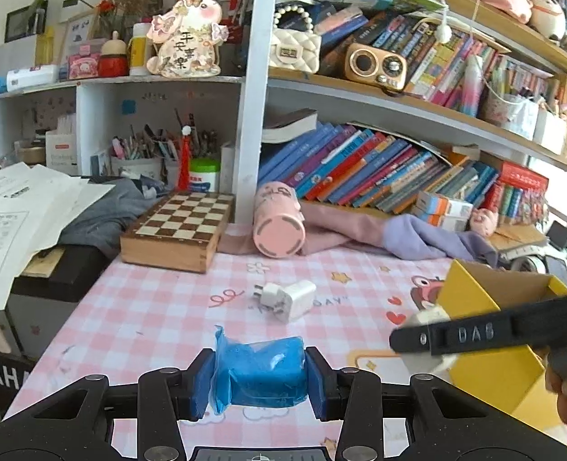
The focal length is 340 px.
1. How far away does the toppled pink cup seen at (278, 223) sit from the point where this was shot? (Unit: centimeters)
56.4
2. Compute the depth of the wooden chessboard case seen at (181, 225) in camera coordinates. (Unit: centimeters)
56.0
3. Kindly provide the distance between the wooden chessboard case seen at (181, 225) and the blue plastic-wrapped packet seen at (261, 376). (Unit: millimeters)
473
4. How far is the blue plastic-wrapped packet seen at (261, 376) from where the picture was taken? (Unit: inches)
4.8
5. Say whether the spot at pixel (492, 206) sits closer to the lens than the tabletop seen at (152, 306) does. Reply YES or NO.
NO
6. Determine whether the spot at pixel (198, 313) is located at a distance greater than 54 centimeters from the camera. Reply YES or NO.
NO
